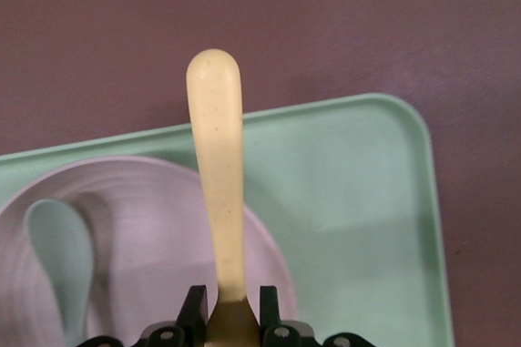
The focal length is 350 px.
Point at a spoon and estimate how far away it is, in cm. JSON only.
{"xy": [58, 234], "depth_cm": 21.2}
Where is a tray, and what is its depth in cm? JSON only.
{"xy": [340, 186], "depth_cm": 22.1}
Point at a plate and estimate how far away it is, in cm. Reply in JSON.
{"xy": [141, 206], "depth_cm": 22.3}
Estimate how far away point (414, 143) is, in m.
0.216
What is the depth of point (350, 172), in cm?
22.0
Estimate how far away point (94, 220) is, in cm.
22.1
